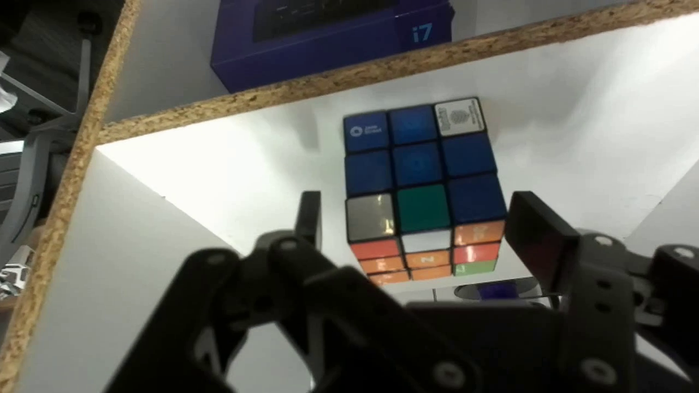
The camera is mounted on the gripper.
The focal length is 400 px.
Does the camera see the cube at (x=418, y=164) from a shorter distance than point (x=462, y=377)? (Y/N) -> N
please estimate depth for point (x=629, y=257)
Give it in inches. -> 5 in
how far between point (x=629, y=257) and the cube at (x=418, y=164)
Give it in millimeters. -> 77 mm
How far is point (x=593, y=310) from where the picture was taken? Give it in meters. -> 0.08 m
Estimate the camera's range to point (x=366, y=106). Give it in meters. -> 0.18 m
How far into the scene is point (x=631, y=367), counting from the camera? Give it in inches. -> 3 in
